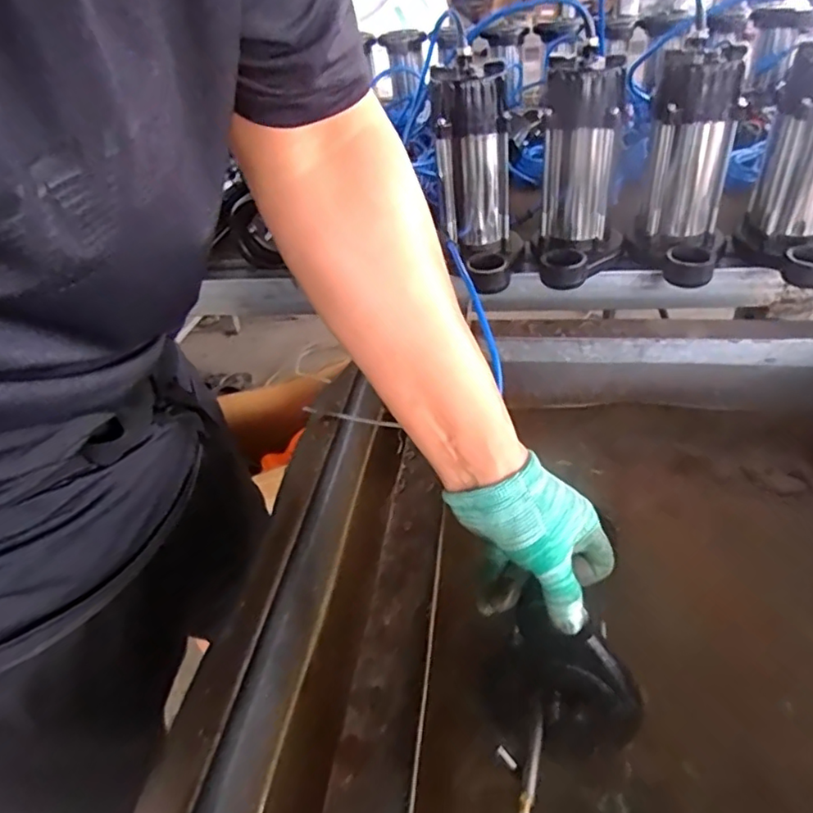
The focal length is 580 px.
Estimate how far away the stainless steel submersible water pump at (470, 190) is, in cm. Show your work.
Opposite edges: (463, 56), (487, 294)
Actual span ~ 28.5 cm
Span in pixels = sqrt((487 - 463)**2 + (294 - 56)**2) = 239 px
Depth = focal length * actual span / span in pixels = 580 * 28.5 / 239 = 69.2 cm
